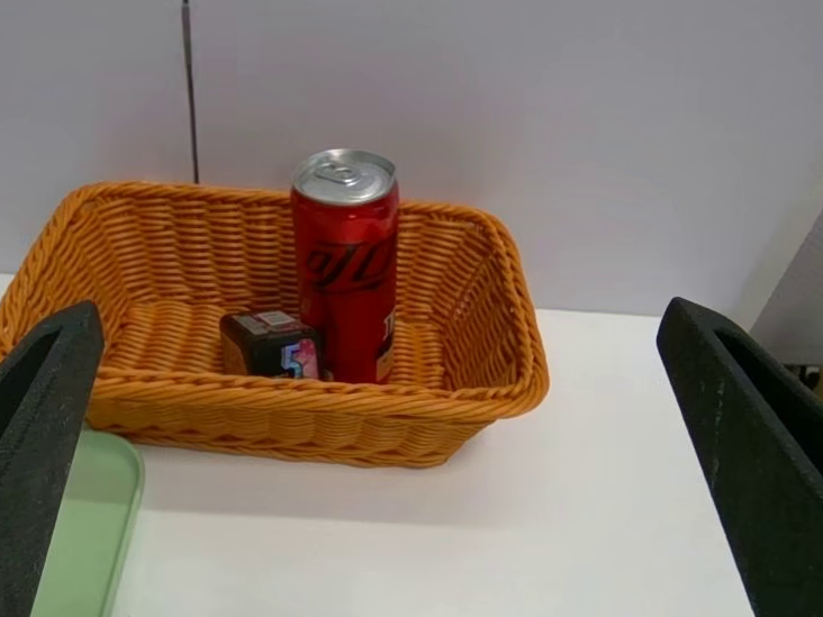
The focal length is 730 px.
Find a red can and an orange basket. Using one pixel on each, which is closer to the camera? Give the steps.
Red can: pixel (346, 188), depth ≈ 36.7 cm
Orange basket: pixel (156, 250), depth ≈ 51.2 cm
Compare the depths: 36.7 < 51.2
Closer: red can
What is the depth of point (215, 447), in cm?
43.4
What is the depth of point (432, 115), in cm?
46.2
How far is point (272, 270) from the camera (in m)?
0.51
